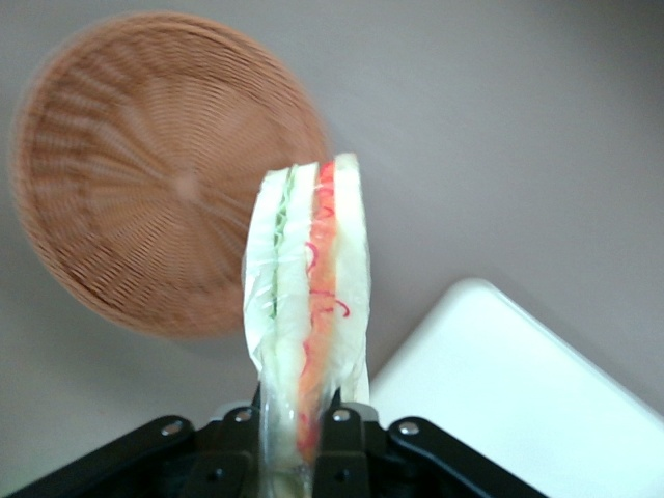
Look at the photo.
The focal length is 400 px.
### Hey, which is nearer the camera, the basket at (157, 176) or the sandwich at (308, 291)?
sandwich

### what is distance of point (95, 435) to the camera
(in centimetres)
48.1

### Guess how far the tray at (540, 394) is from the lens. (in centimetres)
46.1

